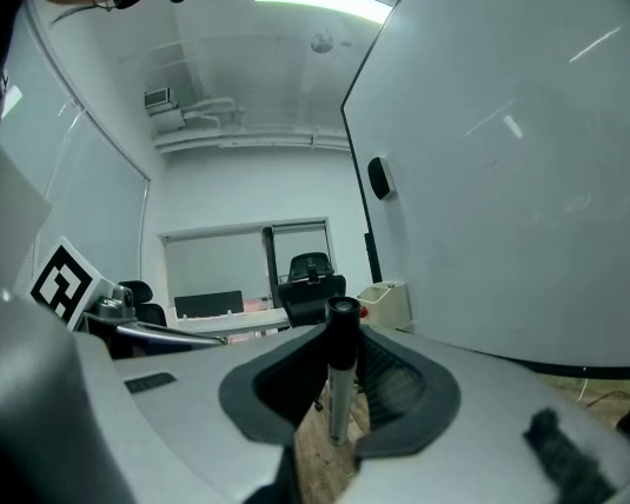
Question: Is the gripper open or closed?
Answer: Partly open

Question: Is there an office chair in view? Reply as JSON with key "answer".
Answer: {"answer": "yes"}

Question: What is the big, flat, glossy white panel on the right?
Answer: It is a whiteboard.

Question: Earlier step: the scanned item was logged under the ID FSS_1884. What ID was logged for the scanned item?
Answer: The scanned item was logged under the ID FSS_1884.

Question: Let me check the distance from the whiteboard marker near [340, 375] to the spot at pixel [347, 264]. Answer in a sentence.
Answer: The distance of the whiteboard marker near [340, 375] from the spot at pixel [347, 264] is about 222.1 cm.

